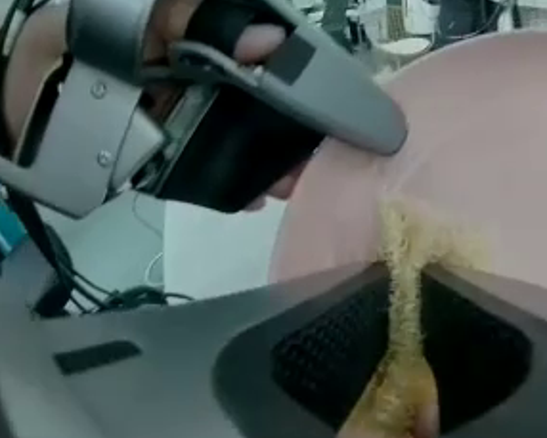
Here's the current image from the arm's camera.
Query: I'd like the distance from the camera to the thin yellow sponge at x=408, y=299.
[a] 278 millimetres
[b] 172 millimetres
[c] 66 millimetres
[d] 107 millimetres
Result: [d] 107 millimetres
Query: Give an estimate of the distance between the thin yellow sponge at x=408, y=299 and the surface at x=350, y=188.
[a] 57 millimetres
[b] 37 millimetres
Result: [a] 57 millimetres
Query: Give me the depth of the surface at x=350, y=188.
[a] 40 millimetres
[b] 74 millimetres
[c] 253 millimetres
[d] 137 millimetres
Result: [d] 137 millimetres
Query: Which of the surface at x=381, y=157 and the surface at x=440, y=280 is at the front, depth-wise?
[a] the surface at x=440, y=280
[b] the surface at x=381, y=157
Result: [a] the surface at x=440, y=280
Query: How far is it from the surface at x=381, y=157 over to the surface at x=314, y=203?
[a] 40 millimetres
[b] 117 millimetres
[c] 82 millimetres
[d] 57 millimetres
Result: [a] 40 millimetres
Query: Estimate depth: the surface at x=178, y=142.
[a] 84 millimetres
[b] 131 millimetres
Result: [b] 131 millimetres
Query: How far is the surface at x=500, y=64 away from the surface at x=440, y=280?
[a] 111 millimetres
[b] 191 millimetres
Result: [a] 111 millimetres
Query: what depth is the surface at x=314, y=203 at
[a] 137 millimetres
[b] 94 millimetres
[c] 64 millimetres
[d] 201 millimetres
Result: [a] 137 millimetres
